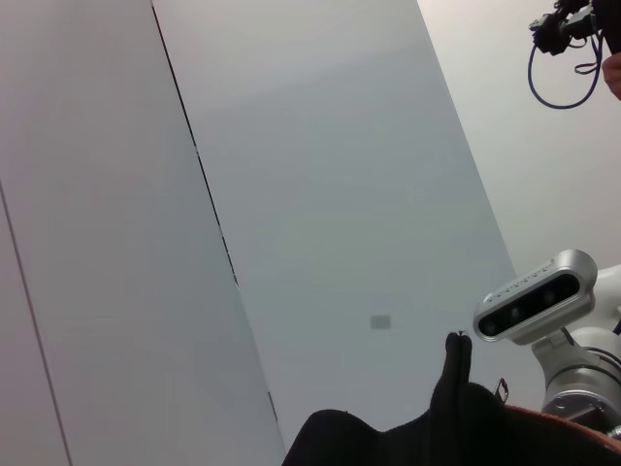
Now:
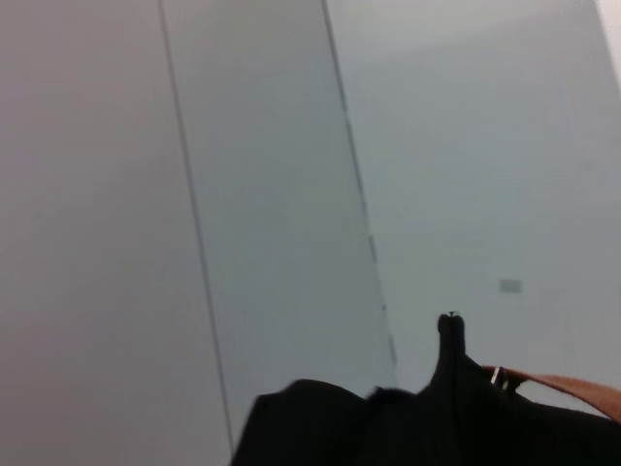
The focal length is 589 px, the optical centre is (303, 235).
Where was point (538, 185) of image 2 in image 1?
[393, 220]
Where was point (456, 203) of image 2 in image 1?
[319, 243]
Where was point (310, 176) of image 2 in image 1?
[164, 231]
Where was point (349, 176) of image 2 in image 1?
[207, 225]
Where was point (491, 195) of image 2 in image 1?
[351, 233]
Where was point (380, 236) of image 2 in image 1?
[246, 285]
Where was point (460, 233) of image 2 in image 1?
[326, 274]
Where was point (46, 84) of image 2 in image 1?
out of view
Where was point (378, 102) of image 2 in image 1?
[229, 146]
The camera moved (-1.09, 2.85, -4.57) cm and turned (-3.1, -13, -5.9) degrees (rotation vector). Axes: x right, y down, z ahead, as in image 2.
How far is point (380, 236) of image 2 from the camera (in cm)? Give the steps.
Same point in image 1: (246, 285)
Lens distortion: small
With the camera's turn undone = (246, 285) rotated by (3.1, 13, 5.9) degrees = (377, 254)
Shift in y = 254 - 236 = 18 px
Pixels from centre = 254 - 235 = 19 px
Depth = (focal length * move down - pixels from centre * move ahead) / shift = (589 * 2.85 - 19 * (-4.57)) / 18 = (1678.65 - (-86.83)) / 18 = 1765.48 / 18 = 98.1 cm
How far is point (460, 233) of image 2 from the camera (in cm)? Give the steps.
Same point in image 1: (326, 274)
Lens distortion: small
With the camera's turn undone = (326, 274) rotated by (3.1, 13, 5.9) degrees = (460, 252)
Shift in y = 252 - 233 = 19 px
Pixels from centre = 252 - 235 = 17 px
Depth = (focal length * move down - pixels from centre * move ahead) / shift = (589 * 2.85 - 17 * (-4.57)) / 19 = (1678.65 - (-77.69)) / 19 = 1756.34 / 19 = 92.4 cm
